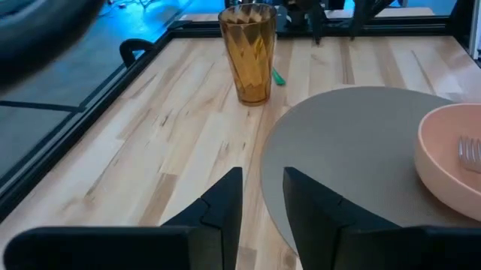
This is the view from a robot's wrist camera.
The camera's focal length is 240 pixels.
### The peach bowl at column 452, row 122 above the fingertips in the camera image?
Yes.

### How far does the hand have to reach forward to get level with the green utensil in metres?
For the fingertips to be even with the green utensil, the arm must advance 0.418 metres.

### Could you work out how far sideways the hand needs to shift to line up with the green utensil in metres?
The lateral move that lines the hand up with the green utensil is 0.066 metres right.

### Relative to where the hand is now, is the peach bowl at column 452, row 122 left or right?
Compared with the jaws, the peach bowl is off to the right.

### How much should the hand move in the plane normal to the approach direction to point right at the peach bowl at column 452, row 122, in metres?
To center the peach bowl at column 452, row 122 on the tool axis, the gripper moves 0.259 metres right and 0.032 metres down.

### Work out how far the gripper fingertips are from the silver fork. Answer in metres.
The silver fork sits 0.351 metres from the gripper's fingertips.

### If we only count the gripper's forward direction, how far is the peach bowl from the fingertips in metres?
For the fingertips to be even with the peach bowl, the arm must advance 0.202 metres.

